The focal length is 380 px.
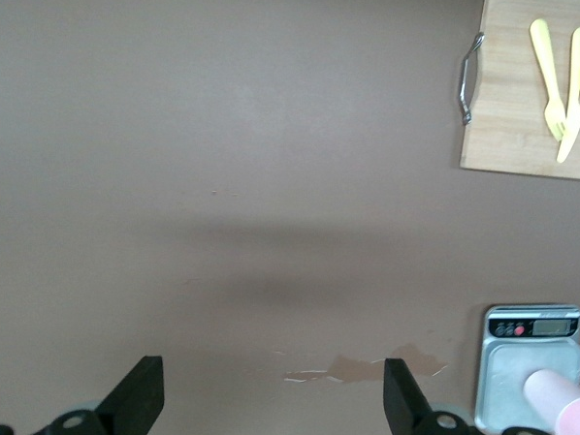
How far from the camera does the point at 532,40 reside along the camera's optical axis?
49.6 cm

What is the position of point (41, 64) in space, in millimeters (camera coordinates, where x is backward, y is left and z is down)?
(-491, 320, -197)

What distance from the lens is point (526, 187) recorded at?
0.532m

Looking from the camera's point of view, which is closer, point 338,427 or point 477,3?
point 477,3

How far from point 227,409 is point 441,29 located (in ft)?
2.061

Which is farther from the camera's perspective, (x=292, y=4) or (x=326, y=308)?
(x=326, y=308)

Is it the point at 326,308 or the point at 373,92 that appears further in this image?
the point at 326,308

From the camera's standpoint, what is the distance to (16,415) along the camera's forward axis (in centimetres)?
56.6

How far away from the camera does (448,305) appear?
1.829 ft

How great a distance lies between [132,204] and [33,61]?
21.7 cm

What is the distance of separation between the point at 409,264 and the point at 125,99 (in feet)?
1.492

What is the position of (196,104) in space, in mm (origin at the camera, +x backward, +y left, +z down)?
(-503, 124, -150)

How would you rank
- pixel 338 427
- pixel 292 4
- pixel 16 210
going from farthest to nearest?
pixel 338 427
pixel 16 210
pixel 292 4

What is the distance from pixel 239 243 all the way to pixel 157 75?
0.814ft

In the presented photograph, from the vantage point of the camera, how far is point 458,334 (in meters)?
0.565

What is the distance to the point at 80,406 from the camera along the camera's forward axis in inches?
22.31

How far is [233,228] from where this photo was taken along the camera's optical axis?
531mm

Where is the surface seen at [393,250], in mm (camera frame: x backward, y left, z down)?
(-542, -150, 48)

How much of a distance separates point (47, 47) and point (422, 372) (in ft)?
2.285

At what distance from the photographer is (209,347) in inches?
21.96

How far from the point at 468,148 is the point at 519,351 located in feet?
1.009

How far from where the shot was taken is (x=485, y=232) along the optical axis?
54.1 cm

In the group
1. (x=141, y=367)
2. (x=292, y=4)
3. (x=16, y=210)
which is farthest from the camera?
(x=16, y=210)
